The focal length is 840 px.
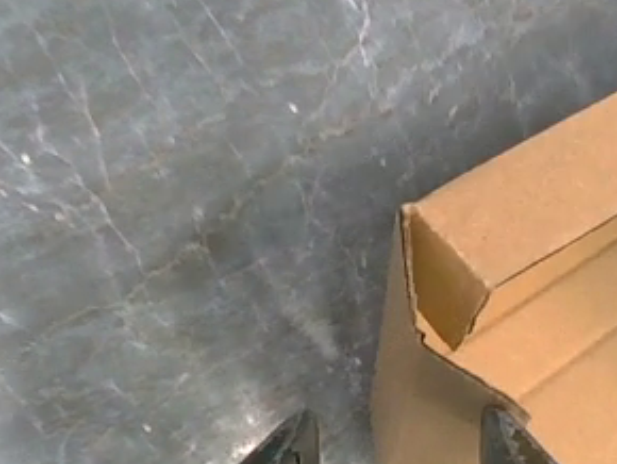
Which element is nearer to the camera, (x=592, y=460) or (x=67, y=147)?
(x=67, y=147)

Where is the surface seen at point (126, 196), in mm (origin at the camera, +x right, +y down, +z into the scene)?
(-44, -8, 212)

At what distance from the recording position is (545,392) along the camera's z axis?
240mm

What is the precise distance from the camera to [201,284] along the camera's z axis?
0.705 feet

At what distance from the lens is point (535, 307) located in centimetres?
24.4

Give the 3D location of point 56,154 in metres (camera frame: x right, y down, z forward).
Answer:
(-0.059, -0.018, 0.208)

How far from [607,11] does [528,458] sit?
20.9 cm

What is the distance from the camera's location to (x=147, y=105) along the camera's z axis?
8.58 inches

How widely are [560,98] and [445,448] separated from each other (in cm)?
13.7

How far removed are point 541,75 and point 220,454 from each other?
0.153 meters

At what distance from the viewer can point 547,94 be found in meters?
0.264

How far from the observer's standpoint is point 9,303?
0.652ft

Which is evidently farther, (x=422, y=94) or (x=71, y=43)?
(x=422, y=94)

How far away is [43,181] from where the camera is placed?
8.11 inches

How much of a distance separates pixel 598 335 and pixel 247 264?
11.3 cm

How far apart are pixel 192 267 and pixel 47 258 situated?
3.4 centimetres

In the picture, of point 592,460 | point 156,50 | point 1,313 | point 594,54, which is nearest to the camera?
point 1,313

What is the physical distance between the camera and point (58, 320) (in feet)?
0.662

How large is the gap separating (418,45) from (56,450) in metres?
0.148

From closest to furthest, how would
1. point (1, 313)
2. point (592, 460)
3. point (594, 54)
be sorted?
1. point (1, 313)
2. point (592, 460)
3. point (594, 54)

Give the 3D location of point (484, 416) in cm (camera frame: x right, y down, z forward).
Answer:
(3.3, 3.4, 15.1)

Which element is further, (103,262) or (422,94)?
(422,94)

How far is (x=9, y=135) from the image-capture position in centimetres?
20.5
